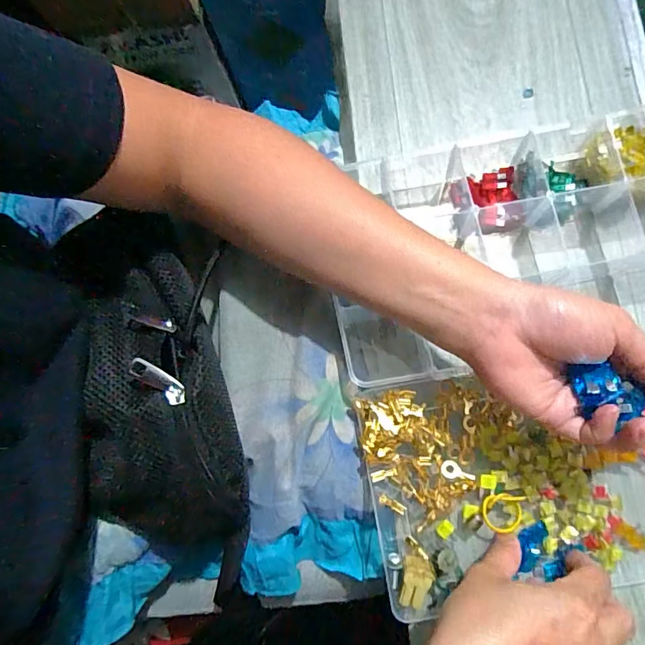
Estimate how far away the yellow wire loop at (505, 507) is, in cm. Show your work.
Endpoints: (480, 513), (522, 513)
Physical span ≈ 2.9 cm
Apparent span = 522 − 480 = 42 px
Focal length ≈ 460 px
Depth = focal length × physical span ÷ apparent span = 460 × 2.9 ÷ 42 = 31.8 cm
